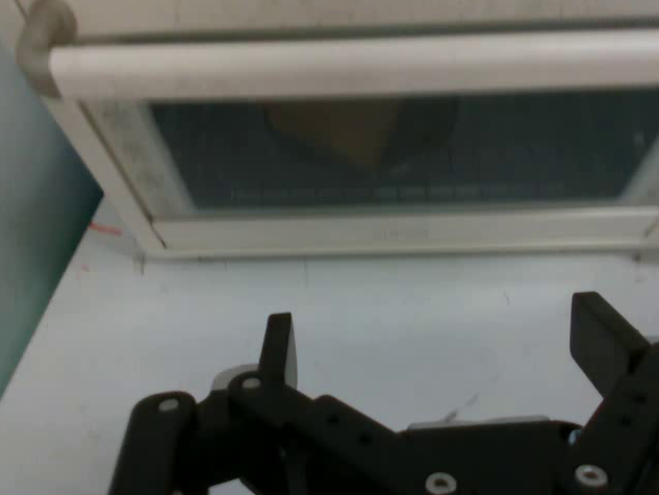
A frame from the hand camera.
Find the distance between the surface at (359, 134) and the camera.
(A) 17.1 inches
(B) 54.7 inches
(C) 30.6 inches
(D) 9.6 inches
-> (A) 17.1 inches
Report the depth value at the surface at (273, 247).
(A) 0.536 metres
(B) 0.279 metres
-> (A) 0.536 metres
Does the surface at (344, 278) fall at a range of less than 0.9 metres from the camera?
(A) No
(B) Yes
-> (B) Yes
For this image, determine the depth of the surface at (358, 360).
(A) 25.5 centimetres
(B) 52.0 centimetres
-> (B) 52.0 centimetres
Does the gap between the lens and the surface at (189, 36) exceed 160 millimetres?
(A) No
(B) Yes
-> (B) Yes
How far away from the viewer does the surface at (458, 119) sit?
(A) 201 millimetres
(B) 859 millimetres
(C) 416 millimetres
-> (C) 416 millimetres
